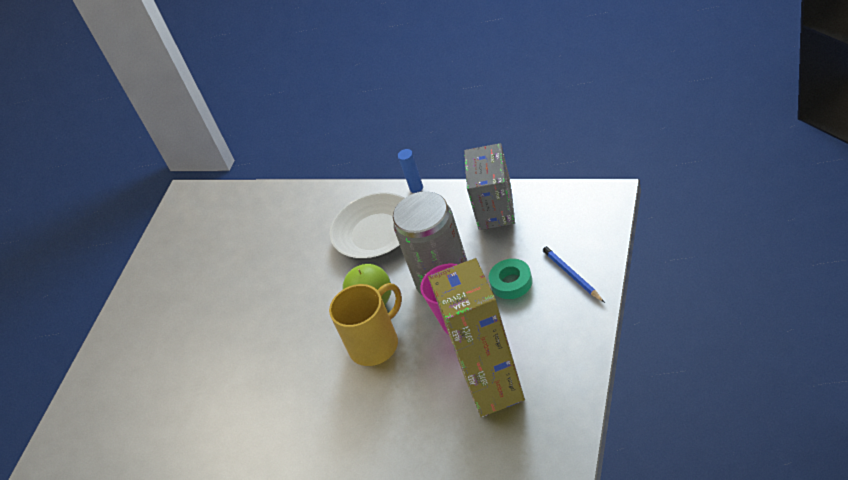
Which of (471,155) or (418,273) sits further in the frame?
(471,155)

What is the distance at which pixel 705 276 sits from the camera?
2342mm

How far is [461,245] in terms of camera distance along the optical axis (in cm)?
150.4

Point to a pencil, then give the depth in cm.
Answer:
(571, 273), 150.1 cm

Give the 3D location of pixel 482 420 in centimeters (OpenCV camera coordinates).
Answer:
(7.9, 24.3, 137.7)

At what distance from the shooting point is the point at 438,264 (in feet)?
4.844

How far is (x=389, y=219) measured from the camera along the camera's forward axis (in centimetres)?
167.8

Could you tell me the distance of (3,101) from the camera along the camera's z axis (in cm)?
358.3

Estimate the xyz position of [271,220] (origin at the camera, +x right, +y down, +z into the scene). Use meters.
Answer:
(-0.261, -0.033, 1.751)

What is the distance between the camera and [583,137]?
2754 mm

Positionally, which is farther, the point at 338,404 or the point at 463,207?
the point at 463,207

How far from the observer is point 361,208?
5.574ft

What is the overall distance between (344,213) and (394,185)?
0.105 m

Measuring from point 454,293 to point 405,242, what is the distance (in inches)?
8.75

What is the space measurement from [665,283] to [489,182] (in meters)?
0.945

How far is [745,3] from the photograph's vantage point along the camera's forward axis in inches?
117.15

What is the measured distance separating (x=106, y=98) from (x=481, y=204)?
223.4 cm

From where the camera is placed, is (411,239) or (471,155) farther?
(471,155)
